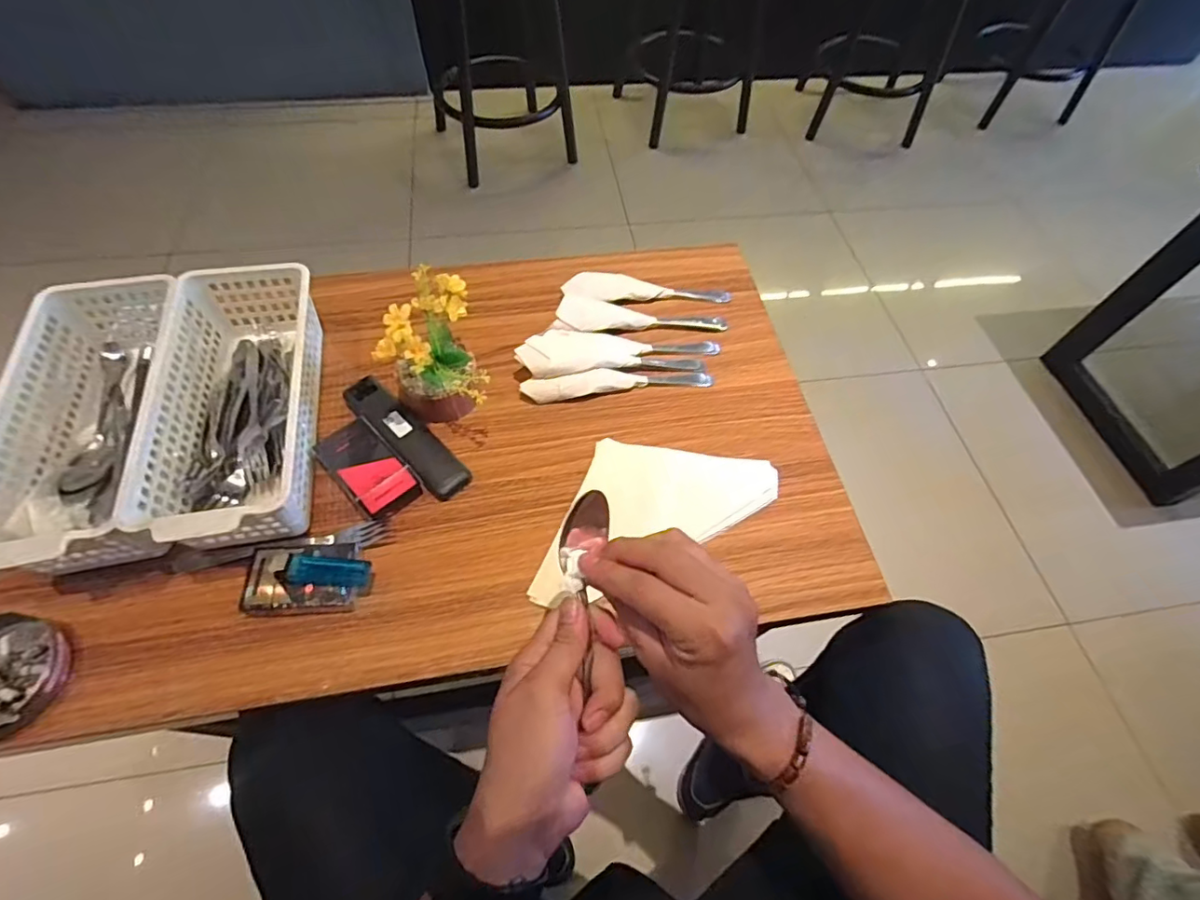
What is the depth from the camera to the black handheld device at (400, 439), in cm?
56.2
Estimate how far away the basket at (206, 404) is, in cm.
52.2
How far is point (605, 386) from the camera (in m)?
0.59
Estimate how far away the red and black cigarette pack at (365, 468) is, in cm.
53.4
